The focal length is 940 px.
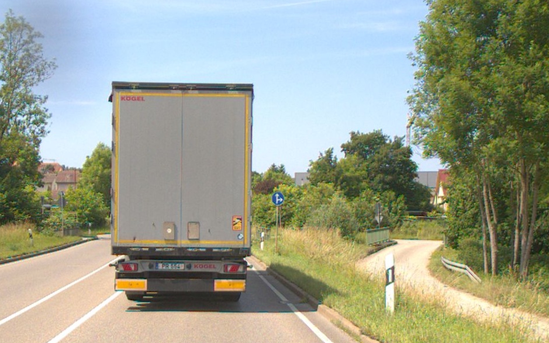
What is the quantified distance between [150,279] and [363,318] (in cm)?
501

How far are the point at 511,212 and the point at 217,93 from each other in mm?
29149

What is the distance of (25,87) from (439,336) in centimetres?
6145

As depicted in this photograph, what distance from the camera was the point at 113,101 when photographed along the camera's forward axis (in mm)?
16208

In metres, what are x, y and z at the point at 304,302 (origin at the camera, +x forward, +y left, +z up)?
(19.44, -0.62, -2.58)

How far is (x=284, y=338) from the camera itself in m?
13.4

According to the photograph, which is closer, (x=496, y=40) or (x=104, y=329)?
(x=104, y=329)

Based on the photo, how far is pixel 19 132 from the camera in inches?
2953

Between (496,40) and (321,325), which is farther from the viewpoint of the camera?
(496,40)

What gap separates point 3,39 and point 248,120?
189 ft

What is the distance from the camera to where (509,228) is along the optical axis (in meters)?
43.2

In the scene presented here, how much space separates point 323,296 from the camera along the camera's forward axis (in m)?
18.5

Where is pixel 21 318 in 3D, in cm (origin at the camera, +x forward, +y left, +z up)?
(1580, 432, -238)

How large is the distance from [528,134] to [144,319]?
73.6 ft

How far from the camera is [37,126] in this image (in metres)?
74.8

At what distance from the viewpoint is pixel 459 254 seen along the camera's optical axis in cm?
4784

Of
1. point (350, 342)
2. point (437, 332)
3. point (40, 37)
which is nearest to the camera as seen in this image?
point (437, 332)

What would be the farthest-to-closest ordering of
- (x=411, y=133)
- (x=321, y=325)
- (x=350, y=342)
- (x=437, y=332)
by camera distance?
(x=411, y=133) → (x=321, y=325) → (x=350, y=342) → (x=437, y=332)

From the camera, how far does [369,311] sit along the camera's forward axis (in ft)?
47.4

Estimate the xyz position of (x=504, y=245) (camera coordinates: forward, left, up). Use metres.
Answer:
(51.56, -12.36, -3.81)

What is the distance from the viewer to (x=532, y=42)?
36.0 metres

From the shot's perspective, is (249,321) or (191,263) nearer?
(249,321)

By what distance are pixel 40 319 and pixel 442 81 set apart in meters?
21.9
